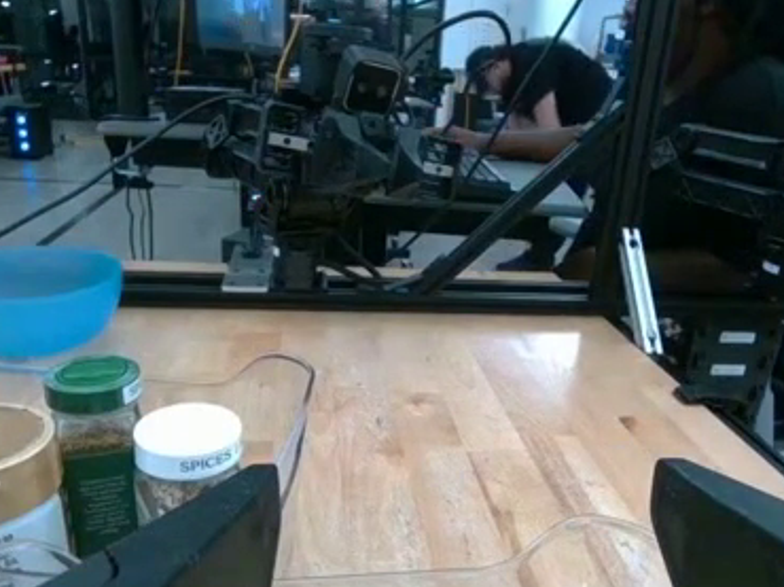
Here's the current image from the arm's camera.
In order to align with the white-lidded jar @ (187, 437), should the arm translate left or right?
The answer is left.

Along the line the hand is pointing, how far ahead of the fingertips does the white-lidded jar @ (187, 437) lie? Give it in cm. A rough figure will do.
About 16cm.

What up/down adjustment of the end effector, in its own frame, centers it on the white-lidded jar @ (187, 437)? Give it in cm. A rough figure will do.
Go 7cm down.

